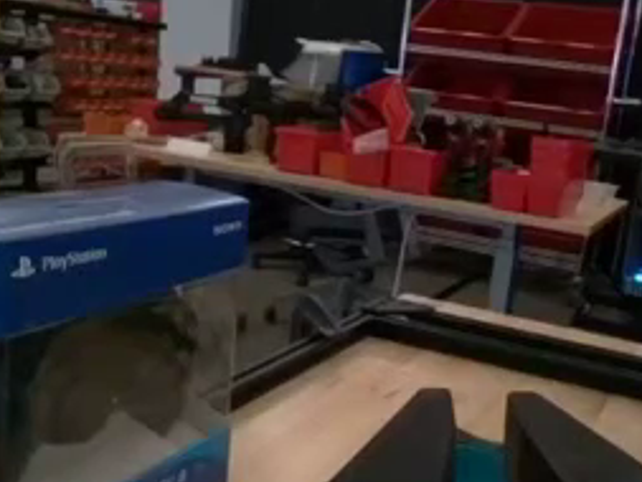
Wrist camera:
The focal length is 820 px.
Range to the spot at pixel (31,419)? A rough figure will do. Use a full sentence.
The camera is separated from the spot at pixel (31,419) by 387 mm.
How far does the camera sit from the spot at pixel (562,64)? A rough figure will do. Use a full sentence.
In this image, the depth of the spot at pixel (562,64) is roughly 3922 mm.
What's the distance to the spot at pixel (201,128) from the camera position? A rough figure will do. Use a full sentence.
The spot at pixel (201,128) lies at roughly 3106 mm from the camera.
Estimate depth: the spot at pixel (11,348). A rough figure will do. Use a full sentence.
Measured from the camera, the spot at pixel (11,348) is 374 mm away.
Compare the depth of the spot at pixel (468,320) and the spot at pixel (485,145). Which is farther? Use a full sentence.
Of the two, the spot at pixel (468,320) and the spot at pixel (485,145), the farther is the spot at pixel (485,145).
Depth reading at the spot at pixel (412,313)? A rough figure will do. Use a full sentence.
The photo places the spot at pixel (412,313) at a depth of 873 mm.
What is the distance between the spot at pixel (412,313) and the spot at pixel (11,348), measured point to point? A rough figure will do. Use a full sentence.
As the crow flies, the spot at pixel (412,313) to the spot at pixel (11,348) is 552 mm.
